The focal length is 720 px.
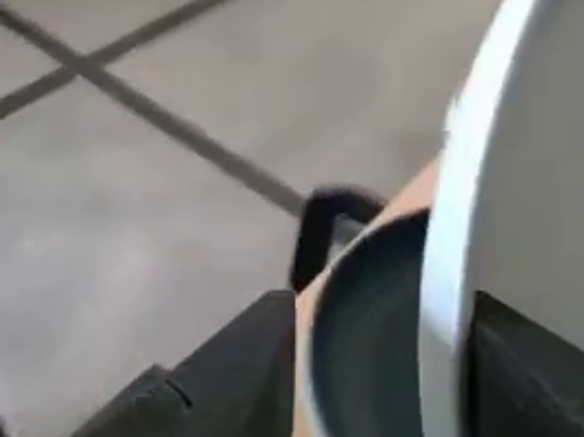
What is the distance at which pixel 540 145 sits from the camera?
14.3 centimetres

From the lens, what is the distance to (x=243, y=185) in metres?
1.940

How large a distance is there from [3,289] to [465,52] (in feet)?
5.698

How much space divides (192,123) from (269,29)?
1.929 ft

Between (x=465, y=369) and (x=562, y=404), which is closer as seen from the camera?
(x=562, y=404)

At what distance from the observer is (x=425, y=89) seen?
7.726 ft

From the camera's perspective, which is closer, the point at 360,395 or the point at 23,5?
the point at 360,395

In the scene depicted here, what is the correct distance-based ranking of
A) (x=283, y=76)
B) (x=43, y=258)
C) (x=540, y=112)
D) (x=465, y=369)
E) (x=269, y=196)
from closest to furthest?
(x=465, y=369) < (x=540, y=112) < (x=43, y=258) < (x=269, y=196) < (x=283, y=76)

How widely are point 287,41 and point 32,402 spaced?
1.493 m

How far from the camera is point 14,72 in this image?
2.165 meters

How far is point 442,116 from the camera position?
2.258m

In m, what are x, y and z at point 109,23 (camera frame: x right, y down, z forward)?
(-0.605, -0.655, 2.405)

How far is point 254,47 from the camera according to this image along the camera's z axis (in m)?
2.401

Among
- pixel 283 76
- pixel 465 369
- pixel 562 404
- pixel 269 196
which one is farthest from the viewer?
pixel 283 76

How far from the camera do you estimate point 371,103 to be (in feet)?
7.407

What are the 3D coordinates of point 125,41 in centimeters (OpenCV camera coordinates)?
(-53.9, -58.0, 234.3)

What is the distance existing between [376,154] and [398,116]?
0.208m

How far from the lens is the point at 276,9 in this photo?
8.496 feet

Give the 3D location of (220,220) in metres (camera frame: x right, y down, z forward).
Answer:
(-0.177, 0.004, 1.837)

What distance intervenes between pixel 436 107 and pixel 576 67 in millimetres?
2206

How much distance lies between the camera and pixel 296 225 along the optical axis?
1.854m

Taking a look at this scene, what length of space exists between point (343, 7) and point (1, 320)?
66.72 inches

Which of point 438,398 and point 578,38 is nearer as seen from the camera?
point 438,398
